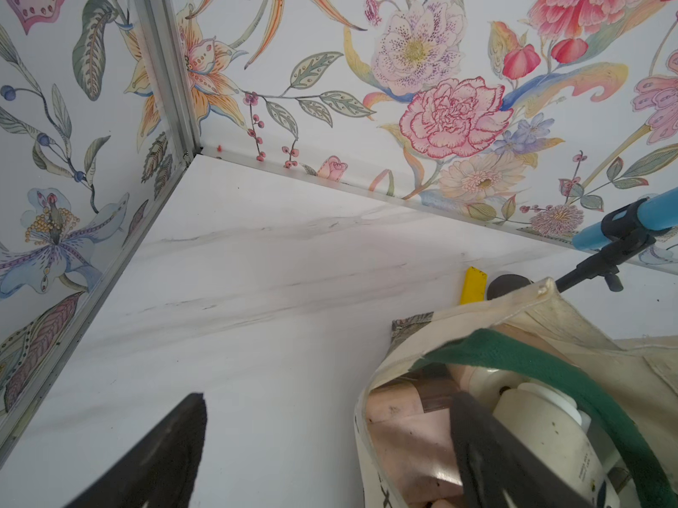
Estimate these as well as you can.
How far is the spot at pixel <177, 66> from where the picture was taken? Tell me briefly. 16.6 inches from the camera.
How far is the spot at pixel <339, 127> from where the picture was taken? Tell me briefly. 18.8 inches from the camera.
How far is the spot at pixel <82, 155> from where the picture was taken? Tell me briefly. 13.0 inches from the camera.
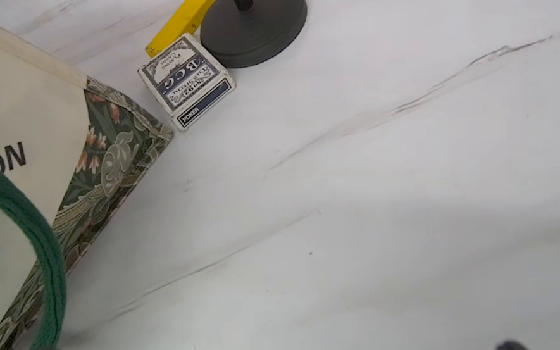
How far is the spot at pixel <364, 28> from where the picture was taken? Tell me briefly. 14.5 inches from the camera.
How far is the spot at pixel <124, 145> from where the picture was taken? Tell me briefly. 12.4 inches from the camera.
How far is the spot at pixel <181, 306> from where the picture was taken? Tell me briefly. 11.7 inches from the camera.
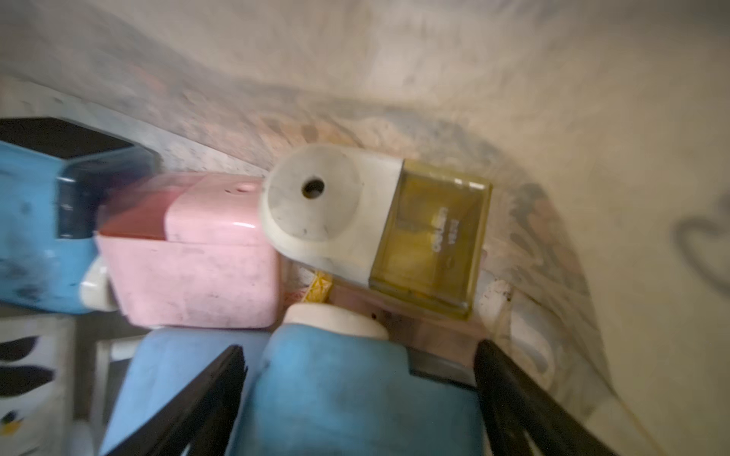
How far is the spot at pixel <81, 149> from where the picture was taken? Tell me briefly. 4.6 inches from the camera.
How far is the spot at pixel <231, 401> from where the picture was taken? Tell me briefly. 3.4 inches from the camera.
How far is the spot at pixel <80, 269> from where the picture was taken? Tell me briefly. 4.6 inches from the camera.
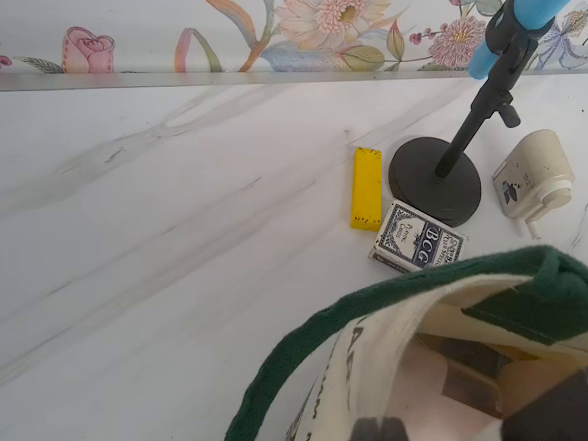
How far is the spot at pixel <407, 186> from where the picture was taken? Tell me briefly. 16.4 inches from the camera.
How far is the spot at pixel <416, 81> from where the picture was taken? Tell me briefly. 20.3 inches from the camera.
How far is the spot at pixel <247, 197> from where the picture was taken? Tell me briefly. 16.2 inches from the camera.
